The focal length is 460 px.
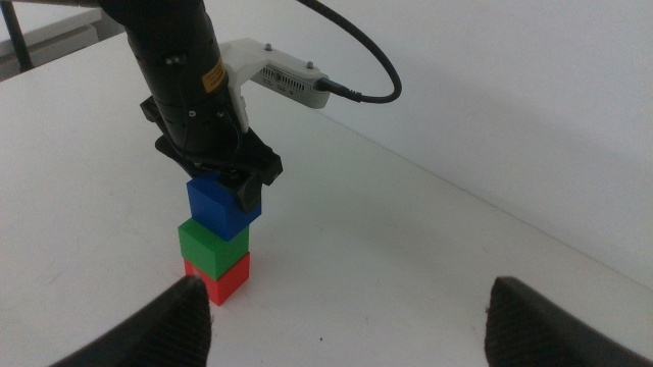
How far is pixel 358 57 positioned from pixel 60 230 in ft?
1.527

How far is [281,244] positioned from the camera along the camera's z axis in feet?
1.929

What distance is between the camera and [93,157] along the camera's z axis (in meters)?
0.636

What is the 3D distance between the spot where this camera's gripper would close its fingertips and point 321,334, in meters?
0.412

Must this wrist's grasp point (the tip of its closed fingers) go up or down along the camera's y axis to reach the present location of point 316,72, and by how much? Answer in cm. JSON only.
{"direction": "up", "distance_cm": 12.6}

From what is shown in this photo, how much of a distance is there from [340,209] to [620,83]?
0.369 metres

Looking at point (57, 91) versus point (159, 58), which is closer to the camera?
point (159, 58)

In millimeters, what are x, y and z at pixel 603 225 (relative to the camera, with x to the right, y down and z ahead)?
(386, 54, 630)

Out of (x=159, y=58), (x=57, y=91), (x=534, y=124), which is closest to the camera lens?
(x=159, y=58)

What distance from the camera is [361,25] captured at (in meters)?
0.667

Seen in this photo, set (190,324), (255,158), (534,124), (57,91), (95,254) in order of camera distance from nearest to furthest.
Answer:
(190,324), (255,158), (95,254), (534,124), (57,91)

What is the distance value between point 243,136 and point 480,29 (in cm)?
37.3

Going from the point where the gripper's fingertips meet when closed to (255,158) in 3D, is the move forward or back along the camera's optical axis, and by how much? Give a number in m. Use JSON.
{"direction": "forward", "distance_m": 0.254}

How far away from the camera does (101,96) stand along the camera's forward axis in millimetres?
731

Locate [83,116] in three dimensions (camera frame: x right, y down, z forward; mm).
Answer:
(-352, -103, 689)

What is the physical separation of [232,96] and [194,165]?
0.105m

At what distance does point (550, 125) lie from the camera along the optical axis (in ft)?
1.955

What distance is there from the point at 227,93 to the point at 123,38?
2.097ft

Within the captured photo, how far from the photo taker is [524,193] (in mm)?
669

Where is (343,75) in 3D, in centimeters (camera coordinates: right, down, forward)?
(3.8, -17.5, 73.3)

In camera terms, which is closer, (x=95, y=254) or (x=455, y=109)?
(x=95, y=254)

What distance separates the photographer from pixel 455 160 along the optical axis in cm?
70.3

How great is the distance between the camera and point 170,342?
0.300ft

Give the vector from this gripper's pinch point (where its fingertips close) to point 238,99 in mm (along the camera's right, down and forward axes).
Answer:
(-66, -95, 216)

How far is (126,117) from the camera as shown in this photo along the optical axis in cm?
70.6

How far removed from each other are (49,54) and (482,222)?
84.9 centimetres

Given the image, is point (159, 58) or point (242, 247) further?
point (242, 247)
